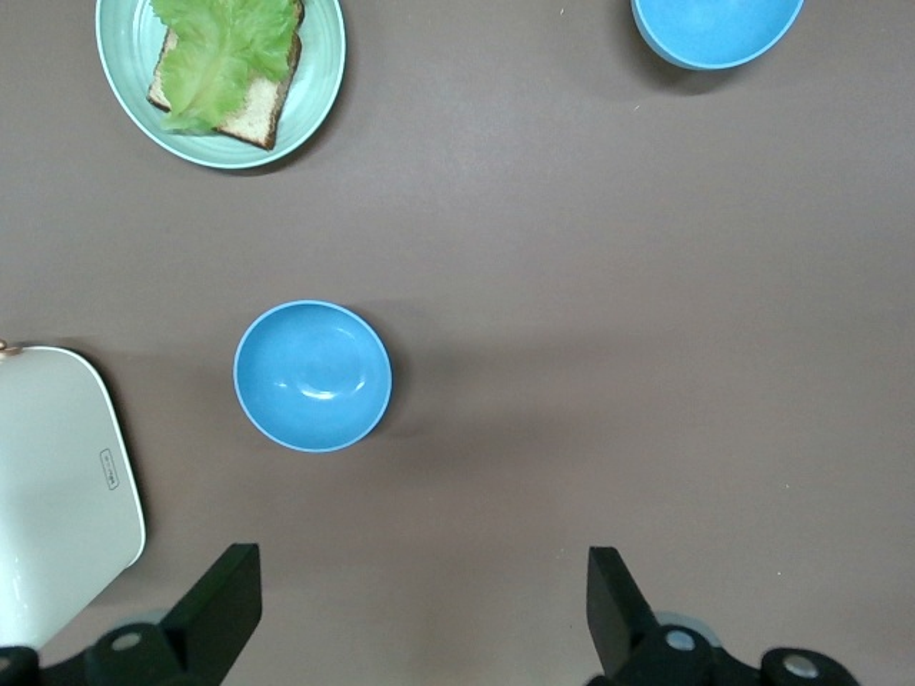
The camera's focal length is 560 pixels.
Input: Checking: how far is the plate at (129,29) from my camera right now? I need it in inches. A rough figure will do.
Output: 18 in
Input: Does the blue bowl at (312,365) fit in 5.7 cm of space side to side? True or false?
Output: false
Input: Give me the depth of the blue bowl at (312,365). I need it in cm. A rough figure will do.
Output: 51 cm
